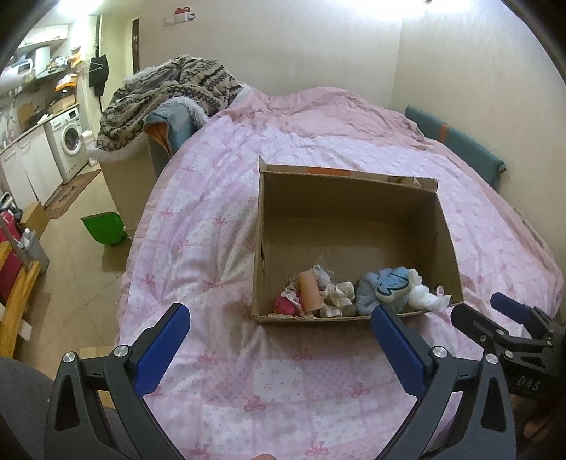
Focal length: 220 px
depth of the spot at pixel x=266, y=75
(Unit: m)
1.246 metres
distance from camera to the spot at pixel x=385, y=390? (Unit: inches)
8.1 inches
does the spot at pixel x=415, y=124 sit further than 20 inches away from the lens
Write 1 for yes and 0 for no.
1
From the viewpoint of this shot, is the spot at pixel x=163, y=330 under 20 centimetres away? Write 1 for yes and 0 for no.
1
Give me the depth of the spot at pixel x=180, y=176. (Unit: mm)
415 millimetres
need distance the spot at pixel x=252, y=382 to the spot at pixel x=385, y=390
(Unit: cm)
17.0 centimetres
